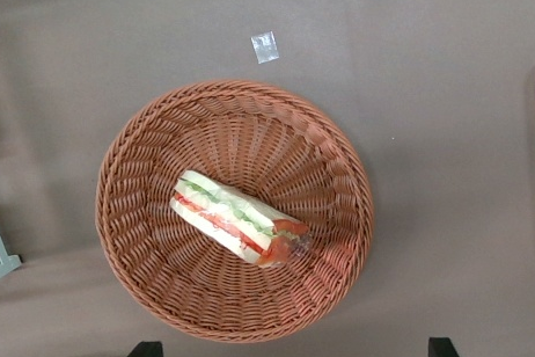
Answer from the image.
Prompt: I'm curious how wide the basket is. (Unit: millimetres) A rough figure will do. Digits only.
Response: 294

Prompt: Camera-to-basket range (millimetres)? A rough figure will do. Digits only.
Response: 502

